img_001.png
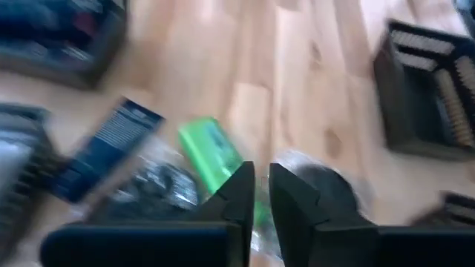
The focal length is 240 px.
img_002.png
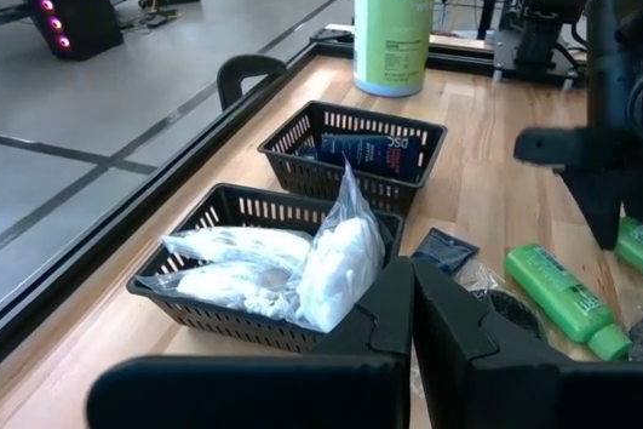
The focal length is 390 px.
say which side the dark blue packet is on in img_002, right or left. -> Right
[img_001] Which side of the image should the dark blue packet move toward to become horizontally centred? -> Right
